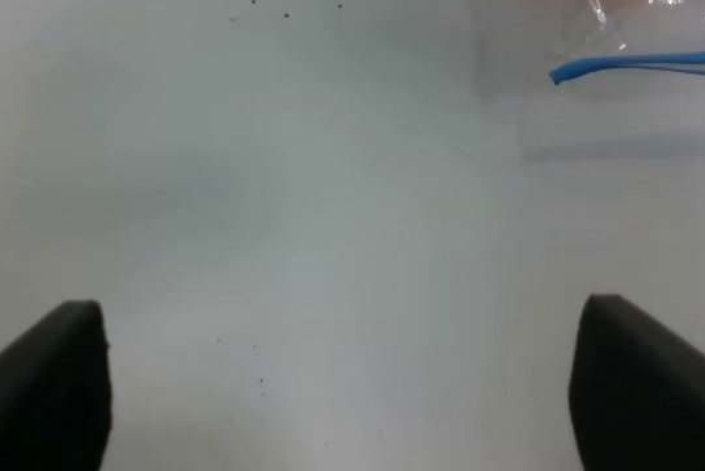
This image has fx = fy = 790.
Question: Looking down the gripper's axis, how far ahead of the tips is the blue strip seen at column 577, row 70?
Options: 21.3 inches | 14.6 inches
Answer: 14.6 inches

Question: For alignment with the blue strip seen at column 577, row 70, is a rightward move of the end effector required?
Options: No | Yes
Answer: Yes

